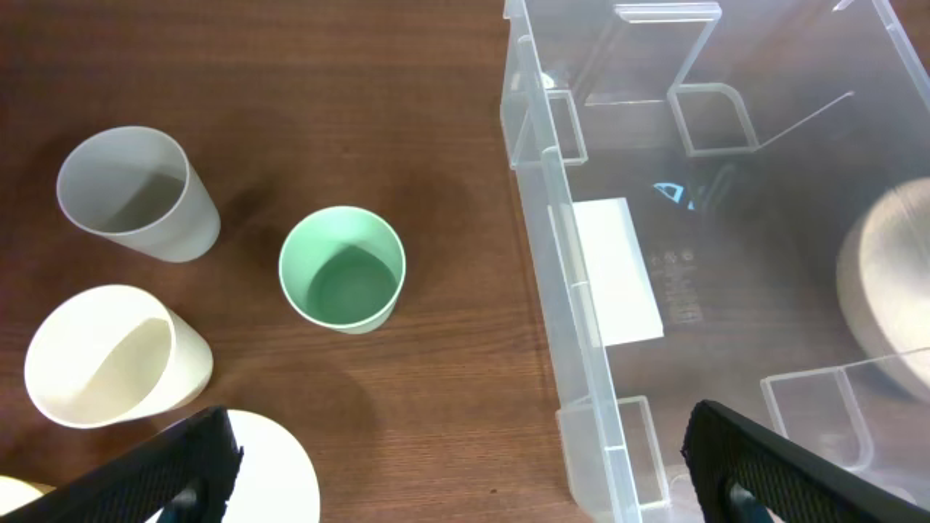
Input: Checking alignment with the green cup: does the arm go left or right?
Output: left
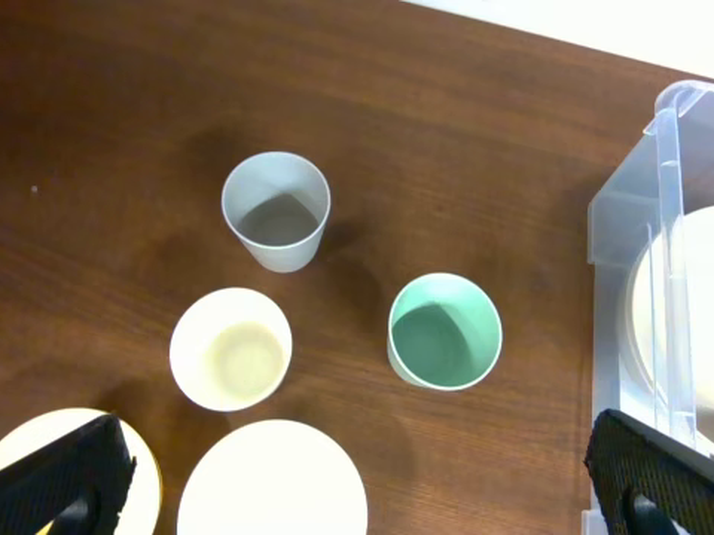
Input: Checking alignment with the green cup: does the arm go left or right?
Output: right
